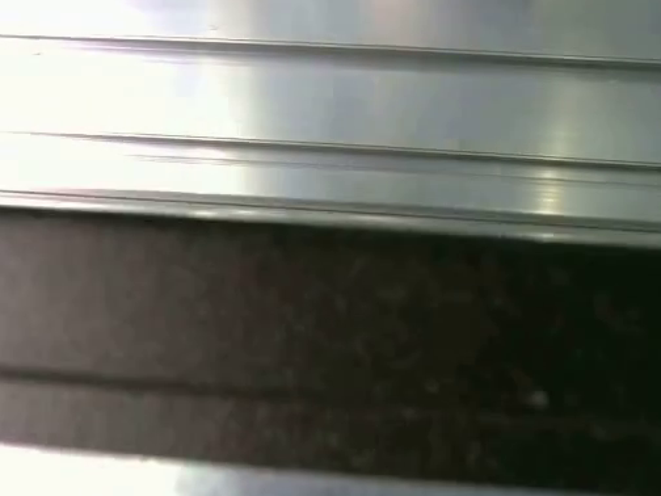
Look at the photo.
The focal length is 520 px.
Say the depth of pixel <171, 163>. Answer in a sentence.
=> Seen from the camera, pixel <171, 163> lies at a depth of 21.2 cm.
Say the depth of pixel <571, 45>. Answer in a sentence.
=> Seen from the camera, pixel <571, 45> lies at a depth of 20.1 cm.
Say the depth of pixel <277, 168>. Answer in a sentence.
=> Seen from the camera, pixel <277, 168> lies at a depth of 20.9 cm.
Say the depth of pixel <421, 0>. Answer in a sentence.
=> Seen from the camera, pixel <421, 0> lies at a depth of 20.4 cm.
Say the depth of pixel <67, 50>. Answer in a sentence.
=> Seen from the camera, pixel <67, 50> lies at a depth of 20.7 cm.
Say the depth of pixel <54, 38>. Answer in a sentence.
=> Seen from the camera, pixel <54, 38> lies at a depth of 20.7 cm.
